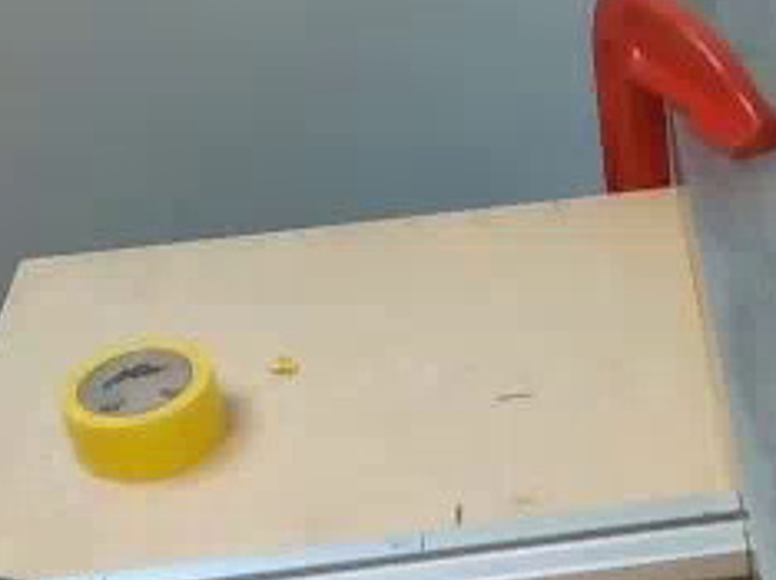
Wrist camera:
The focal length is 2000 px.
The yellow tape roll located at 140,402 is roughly 0.054 m across.
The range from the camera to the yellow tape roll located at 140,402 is 0.714 m.
